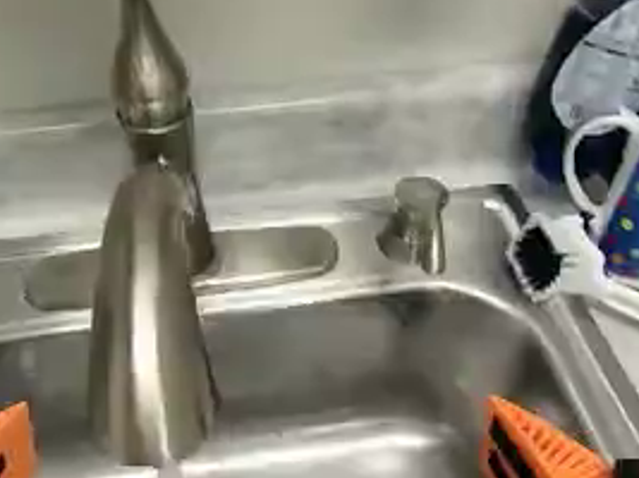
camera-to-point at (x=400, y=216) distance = 48 cm
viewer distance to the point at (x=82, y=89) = 45 cm
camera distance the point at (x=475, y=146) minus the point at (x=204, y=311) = 10 cm
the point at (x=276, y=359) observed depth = 50 cm
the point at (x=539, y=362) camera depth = 45 cm
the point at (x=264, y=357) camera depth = 49 cm
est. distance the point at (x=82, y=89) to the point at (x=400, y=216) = 27 cm
